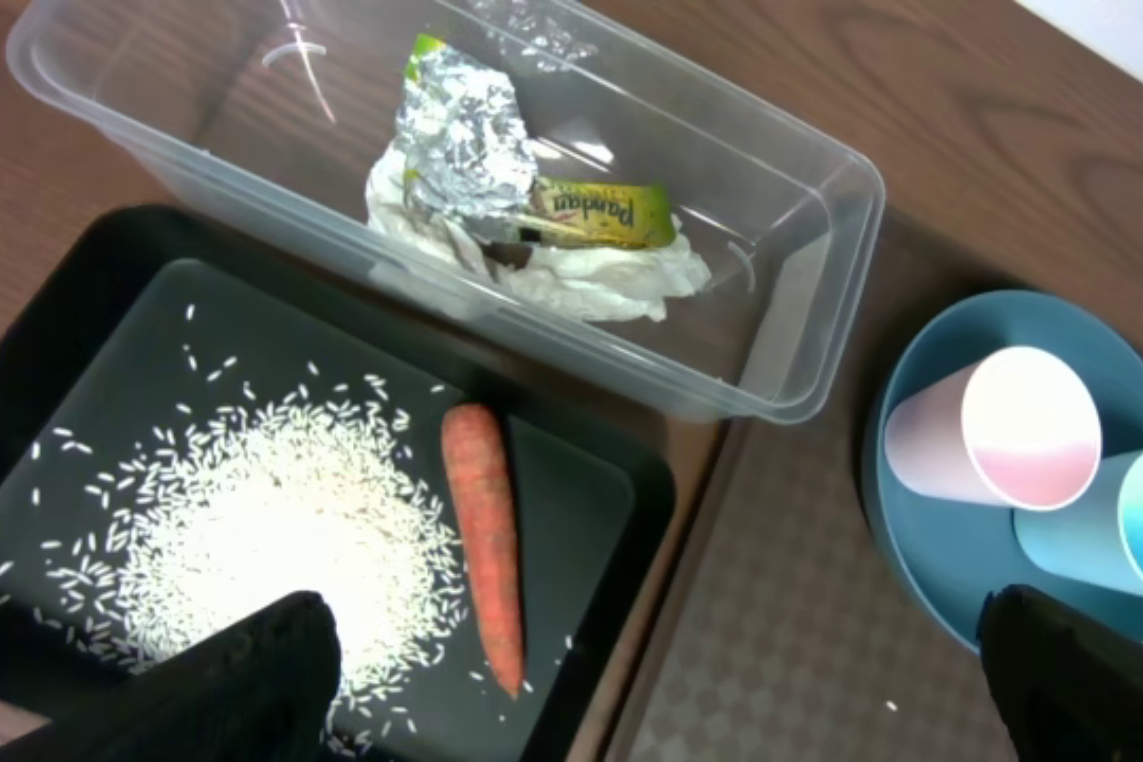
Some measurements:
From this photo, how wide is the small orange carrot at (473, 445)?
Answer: It measures about 0.9 in.
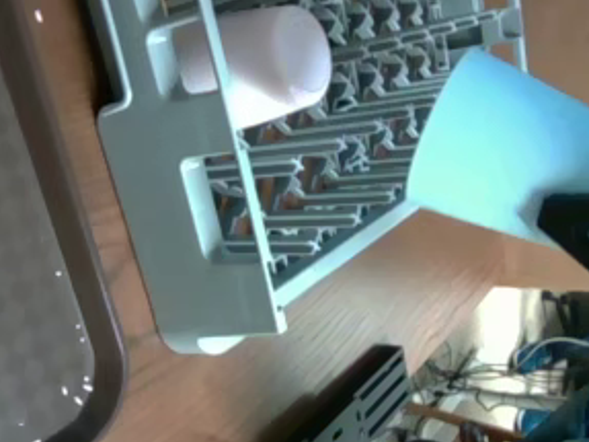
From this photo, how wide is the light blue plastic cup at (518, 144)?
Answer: It measures about 2.7 in.
